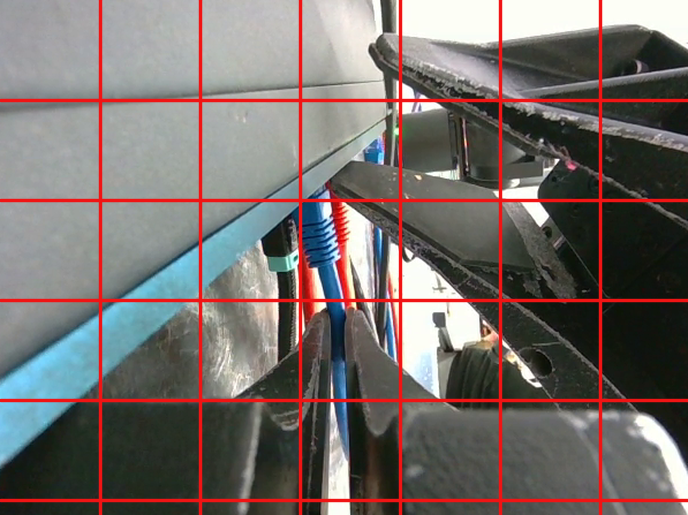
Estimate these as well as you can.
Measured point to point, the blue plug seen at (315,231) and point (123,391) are 6 centimeters apart.
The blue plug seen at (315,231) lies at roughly 13 centimeters from the camera.
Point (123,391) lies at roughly 10 centimeters from the camera.
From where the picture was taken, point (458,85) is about 10 centimeters away.
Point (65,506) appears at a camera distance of 3 centimeters.
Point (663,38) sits 12 centimeters from the camera.
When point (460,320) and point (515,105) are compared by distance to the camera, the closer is point (515,105).
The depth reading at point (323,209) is 13 centimeters.
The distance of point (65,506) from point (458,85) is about 10 centimeters.
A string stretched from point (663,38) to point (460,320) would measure 102 centimeters.
